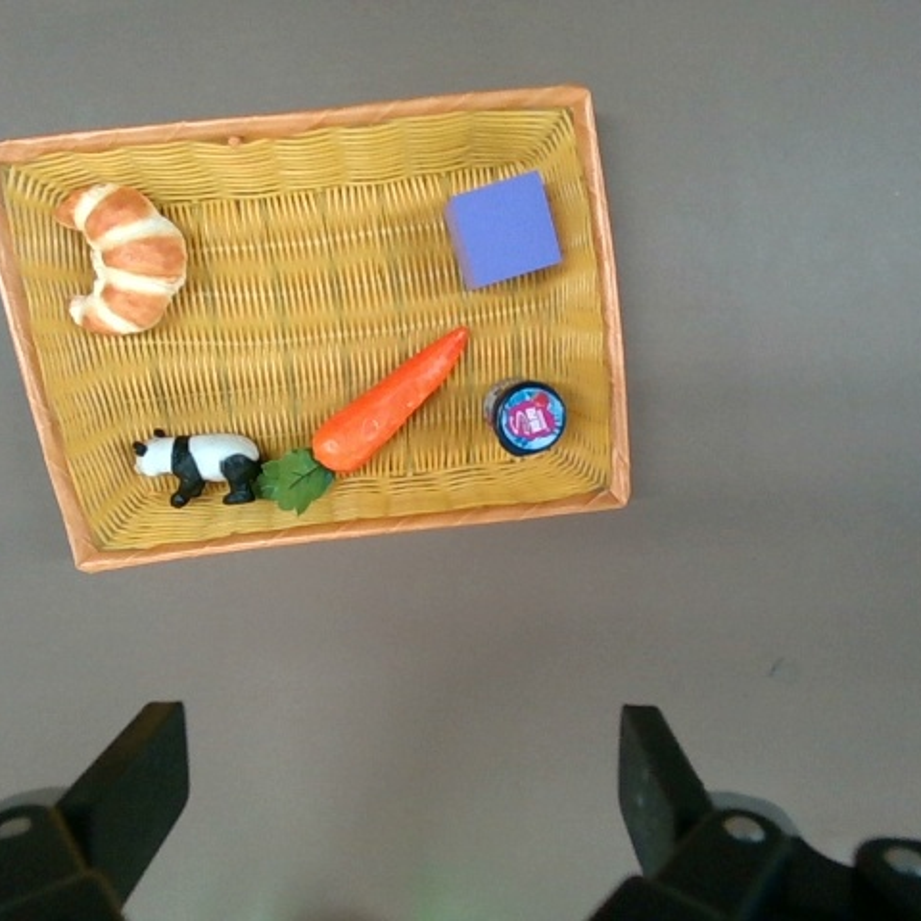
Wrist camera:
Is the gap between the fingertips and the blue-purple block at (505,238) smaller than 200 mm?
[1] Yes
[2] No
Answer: [2] No
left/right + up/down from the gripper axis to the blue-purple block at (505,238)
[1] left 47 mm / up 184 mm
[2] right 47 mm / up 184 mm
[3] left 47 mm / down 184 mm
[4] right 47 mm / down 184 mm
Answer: [2] right 47 mm / up 184 mm
